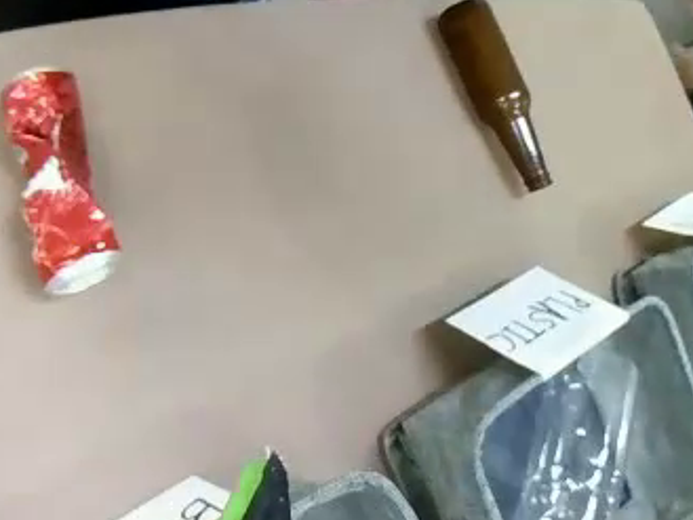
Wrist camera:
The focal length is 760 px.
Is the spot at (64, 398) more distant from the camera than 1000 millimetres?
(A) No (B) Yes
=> A
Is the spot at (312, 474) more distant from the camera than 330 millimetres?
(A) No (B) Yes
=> B
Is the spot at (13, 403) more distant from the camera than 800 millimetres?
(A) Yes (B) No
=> B
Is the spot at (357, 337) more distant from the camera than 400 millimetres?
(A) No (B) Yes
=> B
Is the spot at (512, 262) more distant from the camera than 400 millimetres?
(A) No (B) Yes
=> B
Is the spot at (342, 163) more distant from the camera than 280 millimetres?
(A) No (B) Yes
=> B
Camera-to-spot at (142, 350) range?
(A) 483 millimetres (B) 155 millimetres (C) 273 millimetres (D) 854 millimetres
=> A
